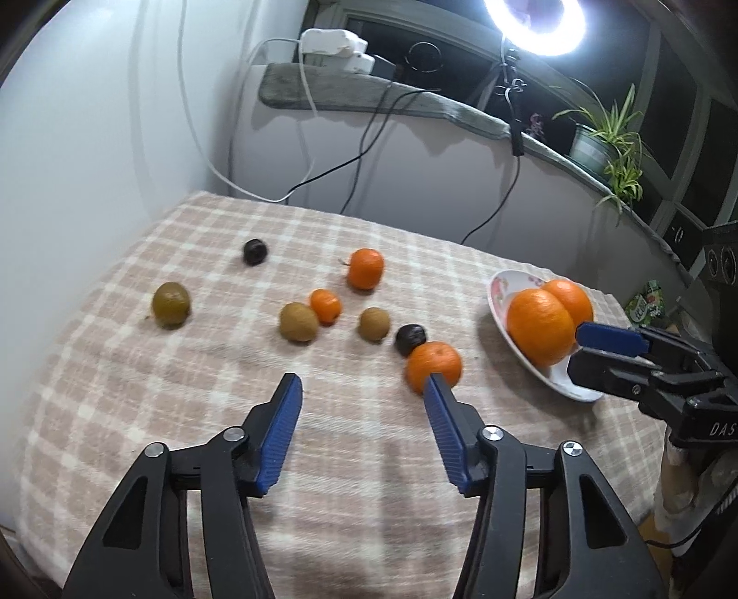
Not the pixel distance, the real one: how far is pixel x=485, y=198 from pixel x=349, y=475 (millimeters)? Leave out the unit. 520
How much distance separates the camera from pixel x=216, y=513 (millimeters)? Leave out the unit. 45
I want to know how far pixel x=550, y=308 is from the camera. Answer in millimeters. Leave out the unit. 196
What's the z-distance of pixel x=485, y=198 from the camera (millimeters)? Leave out the unit. 485
Which object lies further away from the lens, pixel x=461, y=385 or pixel x=349, y=475? pixel x=461, y=385
distance camera pixel x=465, y=184
Answer in millimeters. Leave out the unit. 469
Could you estimate how far pixel x=562, y=490 is from the camera (millimeters)? Leave out the unit. 49
